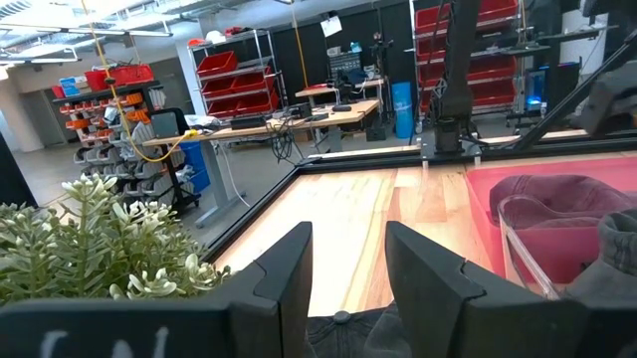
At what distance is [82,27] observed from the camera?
165.79 inches

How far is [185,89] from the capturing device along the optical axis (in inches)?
189.07

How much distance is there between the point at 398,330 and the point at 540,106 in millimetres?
4123

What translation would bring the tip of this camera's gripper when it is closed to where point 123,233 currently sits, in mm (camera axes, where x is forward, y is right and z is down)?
(49, -108, 6)

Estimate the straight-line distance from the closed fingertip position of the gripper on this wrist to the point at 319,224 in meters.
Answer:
0.451

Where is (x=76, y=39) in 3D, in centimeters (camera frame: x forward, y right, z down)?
(435.9, -335.3, -196.1)

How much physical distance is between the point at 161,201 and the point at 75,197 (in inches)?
131.81

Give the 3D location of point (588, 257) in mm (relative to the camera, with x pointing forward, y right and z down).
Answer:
(287, 241, 67)

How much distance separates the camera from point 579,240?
28.6 centimetres

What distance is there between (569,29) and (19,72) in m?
6.858

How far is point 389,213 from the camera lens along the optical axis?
21.70 inches

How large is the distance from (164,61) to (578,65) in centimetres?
516.6

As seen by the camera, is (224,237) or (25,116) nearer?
(224,237)

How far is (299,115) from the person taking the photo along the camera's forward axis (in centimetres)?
232.5

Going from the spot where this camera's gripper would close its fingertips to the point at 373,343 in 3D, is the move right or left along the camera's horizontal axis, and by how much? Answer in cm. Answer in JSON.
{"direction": "right", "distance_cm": 3.2}

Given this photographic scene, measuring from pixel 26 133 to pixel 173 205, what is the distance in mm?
3059

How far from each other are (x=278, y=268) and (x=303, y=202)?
0.593m

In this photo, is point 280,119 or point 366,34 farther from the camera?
point 366,34

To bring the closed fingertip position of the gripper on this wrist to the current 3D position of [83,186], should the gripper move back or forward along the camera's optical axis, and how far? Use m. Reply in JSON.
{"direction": "forward", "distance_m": 0.038}

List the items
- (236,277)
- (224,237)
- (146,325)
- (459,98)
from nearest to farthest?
(146,325)
(236,277)
(224,237)
(459,98)

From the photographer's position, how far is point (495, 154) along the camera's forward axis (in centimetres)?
68.9

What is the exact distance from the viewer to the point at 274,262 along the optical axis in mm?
75

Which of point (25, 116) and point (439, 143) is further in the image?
point (25, 116)

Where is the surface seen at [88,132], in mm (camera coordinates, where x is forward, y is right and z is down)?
(3010, -2201, -470)

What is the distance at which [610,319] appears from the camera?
0.035 m

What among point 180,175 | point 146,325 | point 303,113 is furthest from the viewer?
point 180,175

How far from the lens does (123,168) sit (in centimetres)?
300.5
